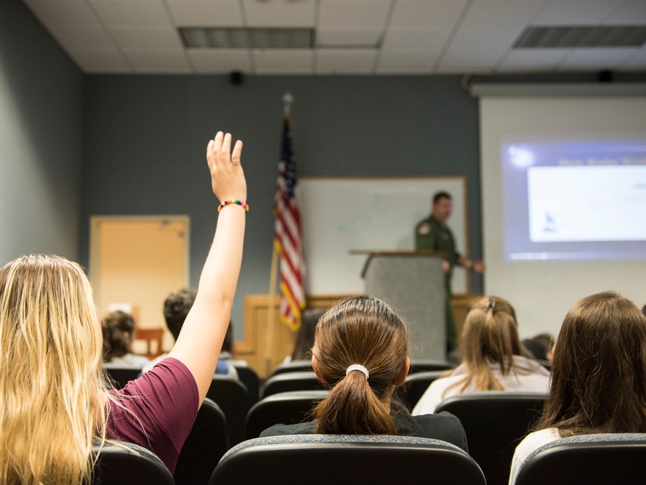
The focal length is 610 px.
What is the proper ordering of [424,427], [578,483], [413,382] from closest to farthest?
[578,483], [424,427], [413,382]

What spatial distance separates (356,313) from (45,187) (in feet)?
15.8

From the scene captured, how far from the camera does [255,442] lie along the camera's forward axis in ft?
3.21

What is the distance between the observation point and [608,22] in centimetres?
529

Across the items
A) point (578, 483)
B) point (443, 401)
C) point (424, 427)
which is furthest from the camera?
point (443, 401)

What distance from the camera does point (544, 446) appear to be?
3.33ft

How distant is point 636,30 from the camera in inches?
217

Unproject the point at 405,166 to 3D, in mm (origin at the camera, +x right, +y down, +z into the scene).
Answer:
(861, -786, 6379)

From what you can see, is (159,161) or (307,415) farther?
(159,161)

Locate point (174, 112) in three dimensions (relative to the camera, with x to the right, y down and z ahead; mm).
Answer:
(-1537, -1348, 6305)

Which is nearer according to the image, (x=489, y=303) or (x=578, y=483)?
(x=578, y=483)

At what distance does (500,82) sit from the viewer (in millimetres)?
6399

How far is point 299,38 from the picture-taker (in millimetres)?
5532

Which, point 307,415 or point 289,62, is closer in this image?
point 307,415

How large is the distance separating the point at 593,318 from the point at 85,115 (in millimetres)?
5956

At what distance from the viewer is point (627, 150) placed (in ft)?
20.6

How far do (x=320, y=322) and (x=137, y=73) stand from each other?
573cm

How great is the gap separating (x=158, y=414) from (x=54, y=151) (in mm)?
5088

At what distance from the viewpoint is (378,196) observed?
6.32 m

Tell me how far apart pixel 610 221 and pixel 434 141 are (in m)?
1.90

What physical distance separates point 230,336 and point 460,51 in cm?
397

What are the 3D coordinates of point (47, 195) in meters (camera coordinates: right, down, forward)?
(-2.42, -0.42, 5.33)

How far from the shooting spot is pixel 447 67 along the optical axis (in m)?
6.25
